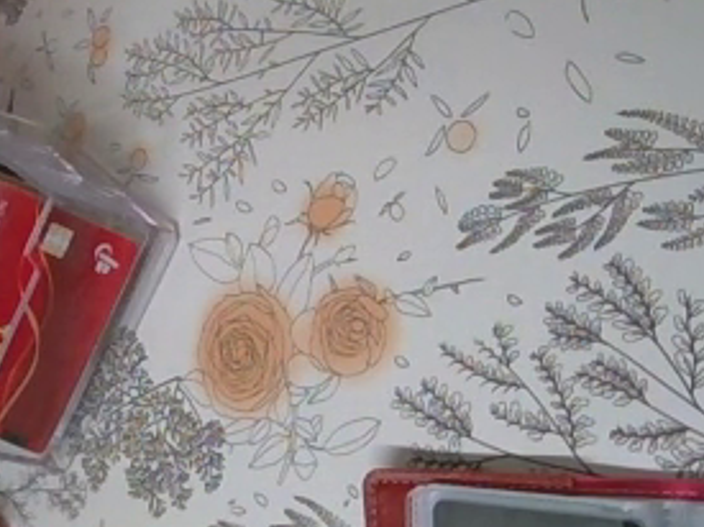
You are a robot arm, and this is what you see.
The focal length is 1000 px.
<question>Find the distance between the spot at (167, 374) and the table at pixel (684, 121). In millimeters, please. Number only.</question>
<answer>182</answer>
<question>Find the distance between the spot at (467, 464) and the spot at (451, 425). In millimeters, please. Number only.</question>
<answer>11</answer>
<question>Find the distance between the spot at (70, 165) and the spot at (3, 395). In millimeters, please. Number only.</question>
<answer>88</answer>
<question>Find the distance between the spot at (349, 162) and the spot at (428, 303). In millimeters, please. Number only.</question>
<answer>52</answer>
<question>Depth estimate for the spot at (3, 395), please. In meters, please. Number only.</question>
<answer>0.348</answer>
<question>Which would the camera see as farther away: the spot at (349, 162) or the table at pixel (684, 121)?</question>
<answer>spot at (349, 162)</answer>
